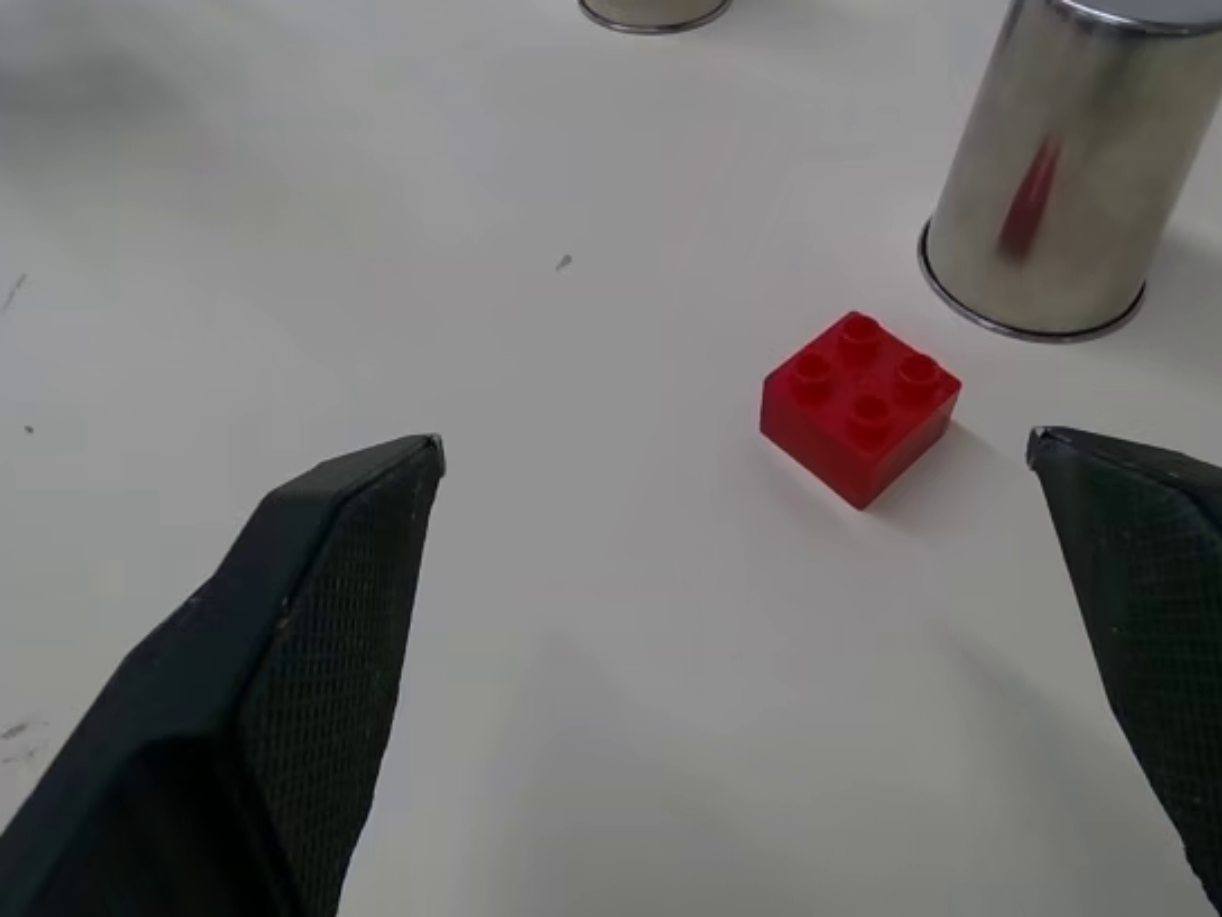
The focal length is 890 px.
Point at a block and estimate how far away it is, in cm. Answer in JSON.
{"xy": [862, 406], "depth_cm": 19.0}
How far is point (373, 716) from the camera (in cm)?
7.8
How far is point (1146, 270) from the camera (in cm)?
22.6
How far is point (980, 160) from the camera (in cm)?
21.2
